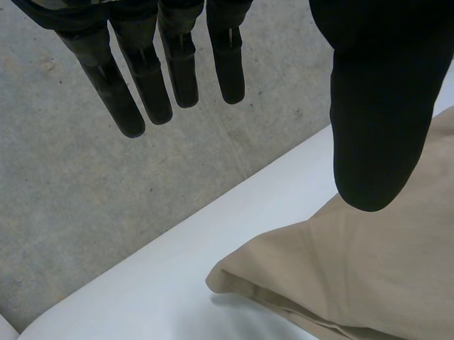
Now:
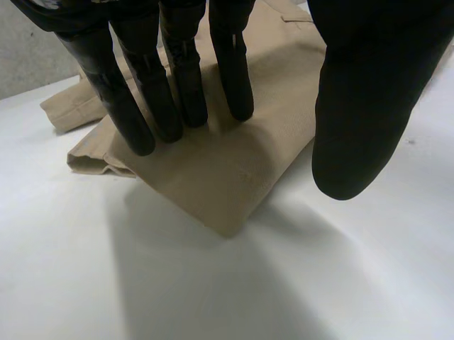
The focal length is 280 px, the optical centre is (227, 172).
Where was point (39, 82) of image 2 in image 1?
[158, 232]
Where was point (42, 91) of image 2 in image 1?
[164, 240]
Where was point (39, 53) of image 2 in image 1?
[157, 204]
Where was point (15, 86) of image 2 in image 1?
[138, 241]
